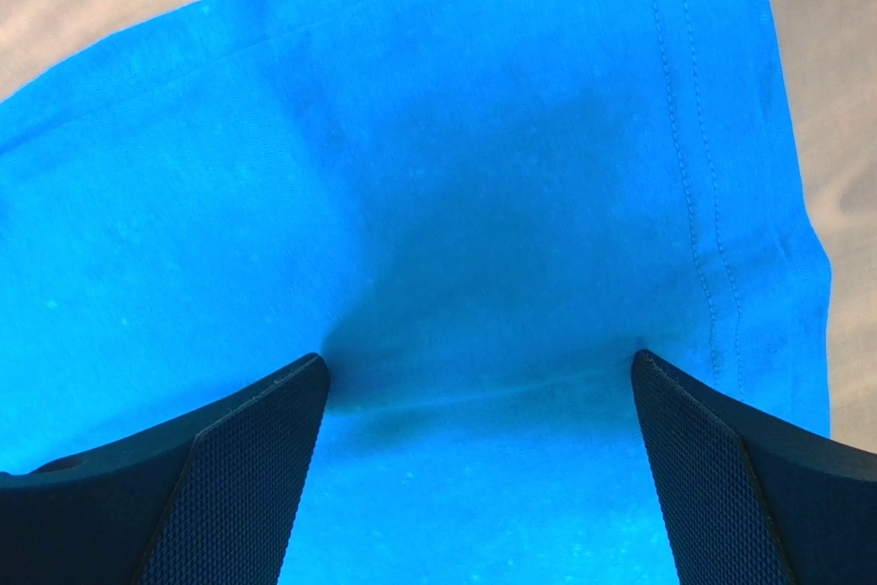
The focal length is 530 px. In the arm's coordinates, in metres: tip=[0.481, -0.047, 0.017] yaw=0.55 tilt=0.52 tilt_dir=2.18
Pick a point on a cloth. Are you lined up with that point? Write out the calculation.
Cloth: at (460, 193)
Spot straight below the gripper: (478, 364)
Error right in the picture ~ -0.003 m
Error up in the picture ~ 0.049 m
Picture right, in the arm's axes = (cos(yaw), sin(yaw)) = (cos(0.55), sin(0.55)) = (0.853, 0.523)
Picture up, in the arm's axes = (-sin(yaw), cos(yaw)) = (-0.523, 0.853)
Move = error right * picture right + error up * picture up = -0.003 * (0.853, 0.523) + 0.049 * (-0.523, 0.853) = (-0.028, 0.040) m
Target = tip + move = (0.481, -0.047) + (-0.028, 0.040) = (0.453, -0.007) m
Length of the move = sqrt((-0.028)**2 + 0.040**2) = 0.049 m
Lined up (within 0.02 m)? 0.049 >= 0.02, so no
